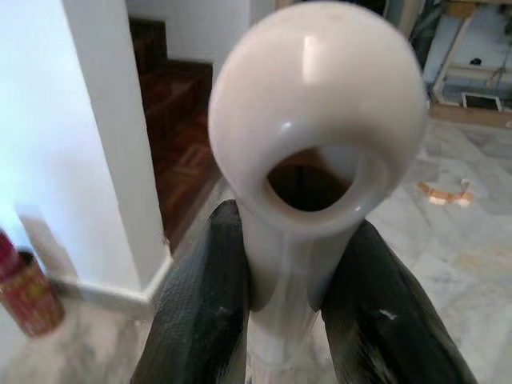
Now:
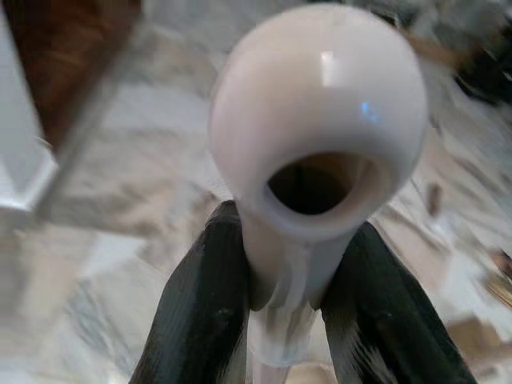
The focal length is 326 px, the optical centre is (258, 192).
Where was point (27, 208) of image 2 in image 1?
[147, 300]
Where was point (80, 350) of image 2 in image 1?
out of view
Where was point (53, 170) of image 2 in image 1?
[169, 266]
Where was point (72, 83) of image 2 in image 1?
[190, 190]
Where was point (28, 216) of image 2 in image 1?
[146, 308]
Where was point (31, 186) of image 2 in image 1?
[152, 280]
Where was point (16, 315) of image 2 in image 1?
out of view
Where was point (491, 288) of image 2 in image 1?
out of view
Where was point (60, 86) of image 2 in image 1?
[181, 193]
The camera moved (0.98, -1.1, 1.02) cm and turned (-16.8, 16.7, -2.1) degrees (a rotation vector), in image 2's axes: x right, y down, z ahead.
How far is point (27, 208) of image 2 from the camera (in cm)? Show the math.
In image 1: (147, 300)
Lens distortion: small
With the camera's turn undone = (147, 300) rotated by (16.8, -16.7, 2.1) degrees = (32, 202)
Shift in y = 202 - 208 = -6 px, too small to triangulate
Depth by eye ≈ 77.0 cm
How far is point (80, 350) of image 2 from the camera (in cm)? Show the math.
In image 1: out of view, so can't triangulate
Depth by eye ≈ 71.1 cm
